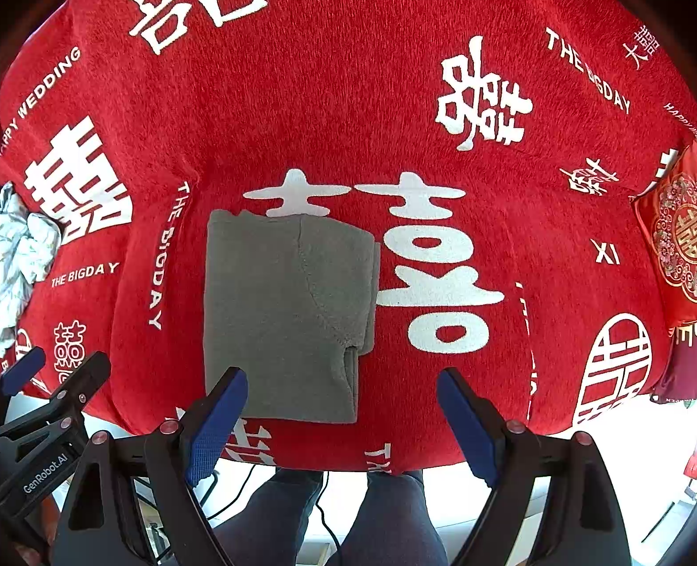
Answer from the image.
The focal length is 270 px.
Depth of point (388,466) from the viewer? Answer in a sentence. Measured from the camera, point (388,466) is 0.315 metres away.
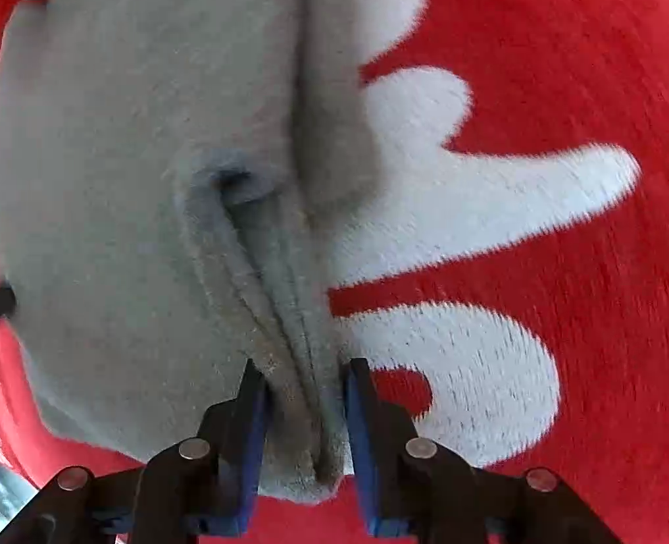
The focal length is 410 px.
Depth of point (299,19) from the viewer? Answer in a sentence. Measured from the camera, point (299,19) is 0.109 metres away.
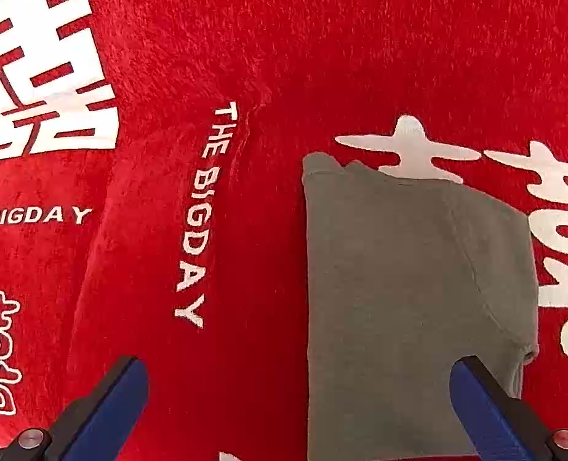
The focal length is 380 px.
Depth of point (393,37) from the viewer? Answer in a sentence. Measured from the camera, point (393,37) is 0.344 metres away.
